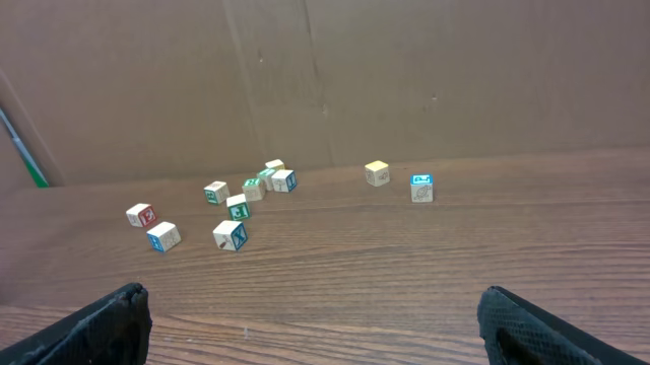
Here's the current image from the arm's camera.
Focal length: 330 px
Q1. How far are the gripper fingertips from the whitish cube at (164, 234), in cm?
A1. About 44.6 centimeters.

